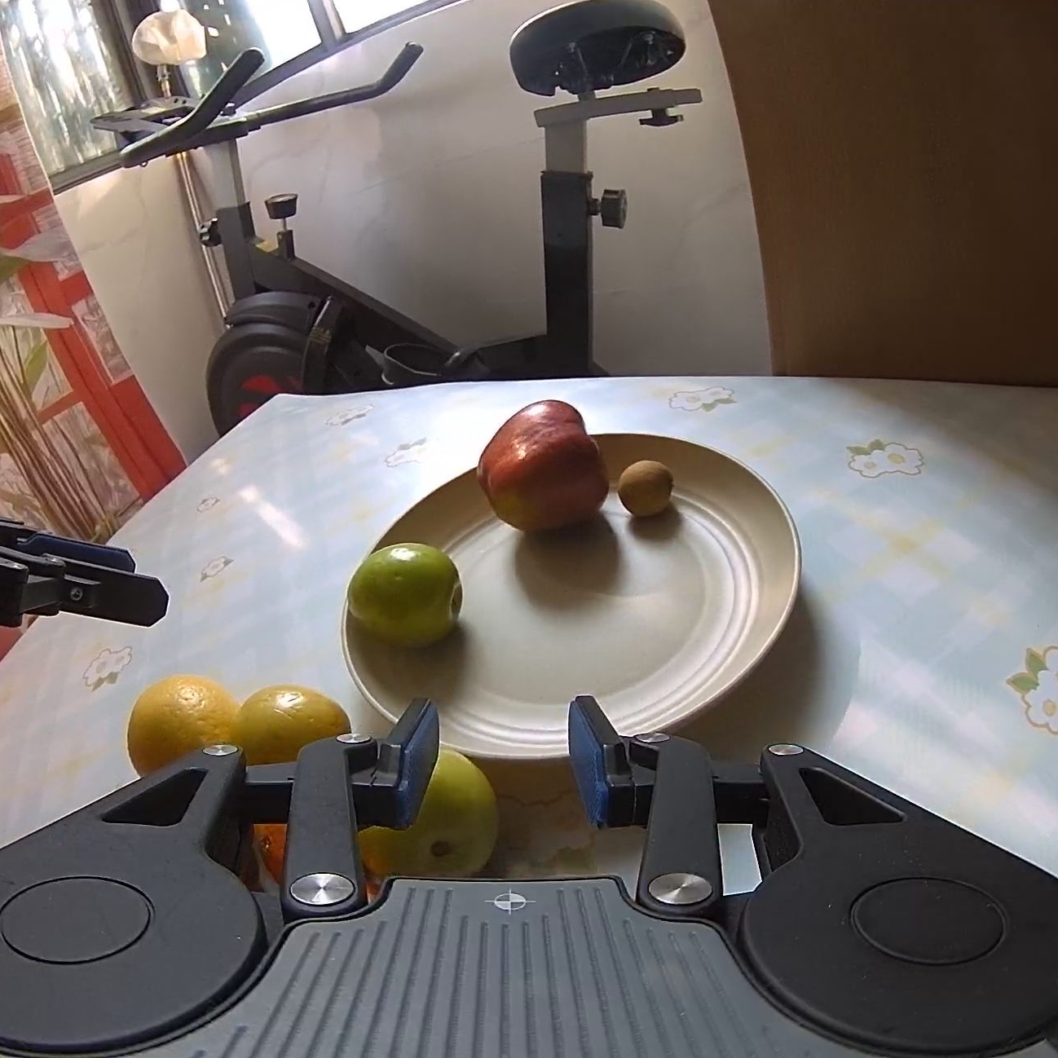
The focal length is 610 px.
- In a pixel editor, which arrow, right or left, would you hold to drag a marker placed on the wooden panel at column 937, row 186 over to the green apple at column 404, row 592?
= left
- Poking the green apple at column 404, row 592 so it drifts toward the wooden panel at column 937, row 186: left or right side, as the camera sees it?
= left
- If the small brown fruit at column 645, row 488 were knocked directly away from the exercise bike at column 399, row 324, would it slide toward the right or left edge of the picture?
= right
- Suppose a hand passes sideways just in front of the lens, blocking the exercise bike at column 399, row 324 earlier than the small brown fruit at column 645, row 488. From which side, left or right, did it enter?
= left
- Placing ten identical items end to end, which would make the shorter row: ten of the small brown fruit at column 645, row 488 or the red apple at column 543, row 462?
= the small brown fruit
